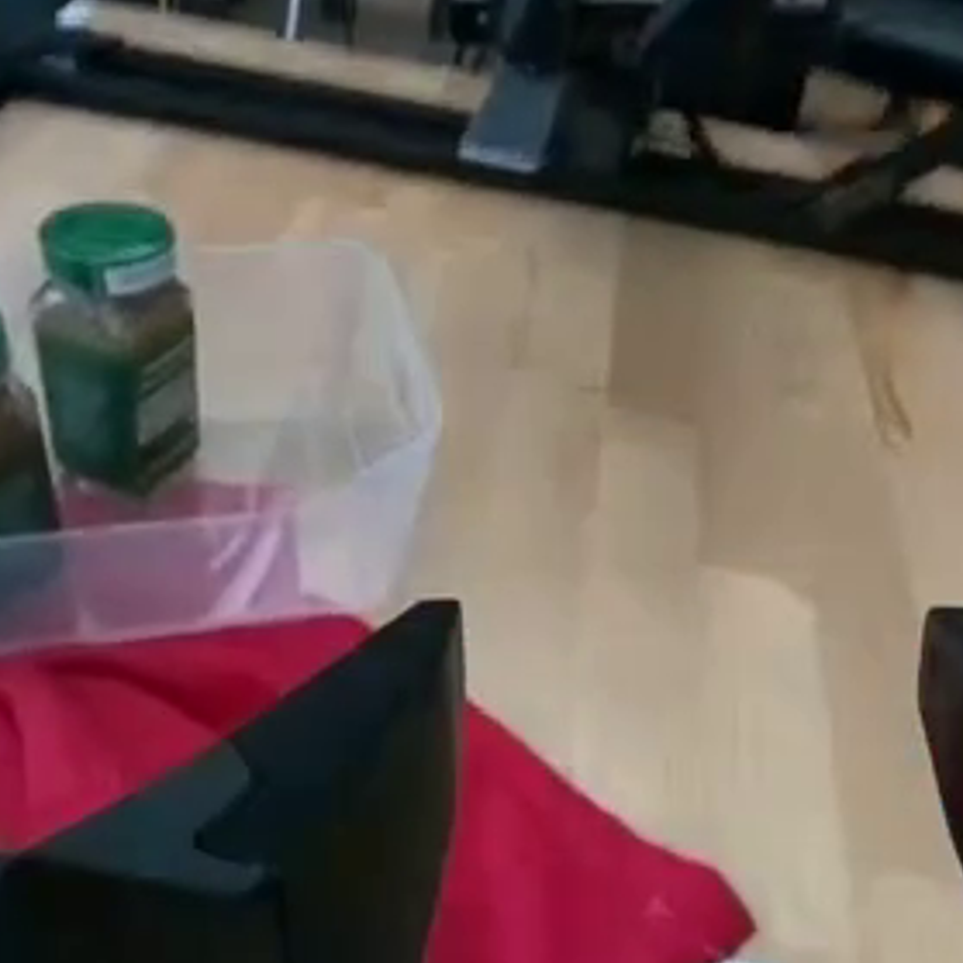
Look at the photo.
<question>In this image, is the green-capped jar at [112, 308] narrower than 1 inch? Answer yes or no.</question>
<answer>no</answer>
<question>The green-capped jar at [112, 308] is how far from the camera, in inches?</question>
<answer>approximately 15.1 inches</answer>
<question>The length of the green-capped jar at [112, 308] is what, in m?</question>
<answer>approximately 0.106 meters</answer>
